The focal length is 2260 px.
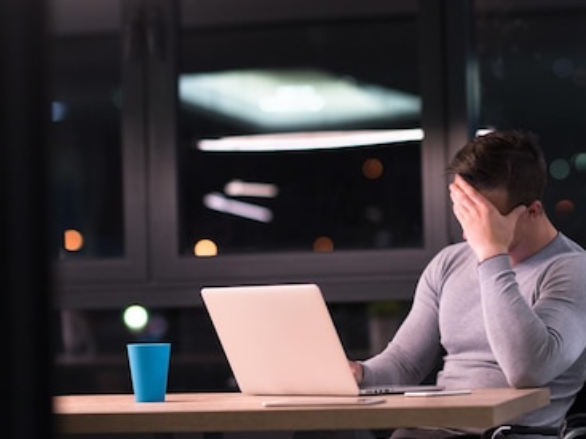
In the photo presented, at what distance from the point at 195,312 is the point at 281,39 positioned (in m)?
1.07

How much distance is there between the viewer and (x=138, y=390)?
170 inches

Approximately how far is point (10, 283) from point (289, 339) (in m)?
3.28

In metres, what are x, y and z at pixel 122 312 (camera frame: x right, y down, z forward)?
(-0.56, 0.30, 7.43)

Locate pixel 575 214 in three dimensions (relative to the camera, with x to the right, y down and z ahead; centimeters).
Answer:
(95, -2, 755)

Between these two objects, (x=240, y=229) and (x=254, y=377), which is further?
(x=240, y=229)

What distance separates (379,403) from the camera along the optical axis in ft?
12.0

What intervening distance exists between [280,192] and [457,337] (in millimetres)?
2694

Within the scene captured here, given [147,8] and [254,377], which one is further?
[147,8]

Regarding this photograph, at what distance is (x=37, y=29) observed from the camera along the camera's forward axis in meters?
0.77

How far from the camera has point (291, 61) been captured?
25.7 ft

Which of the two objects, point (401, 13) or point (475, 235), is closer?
point (475, 235)

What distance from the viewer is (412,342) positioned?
5.17 metres

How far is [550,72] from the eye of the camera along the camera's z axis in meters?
7.64

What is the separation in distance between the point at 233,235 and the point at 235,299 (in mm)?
3438

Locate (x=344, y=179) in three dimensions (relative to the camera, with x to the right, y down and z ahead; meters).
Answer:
(0.17, -0.13, 7.54)

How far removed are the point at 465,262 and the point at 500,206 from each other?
1.42ft

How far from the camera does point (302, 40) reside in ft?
25.6

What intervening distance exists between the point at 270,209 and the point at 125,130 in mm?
563

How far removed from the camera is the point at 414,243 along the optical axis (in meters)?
7.19

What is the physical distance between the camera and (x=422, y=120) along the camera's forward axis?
709 cm
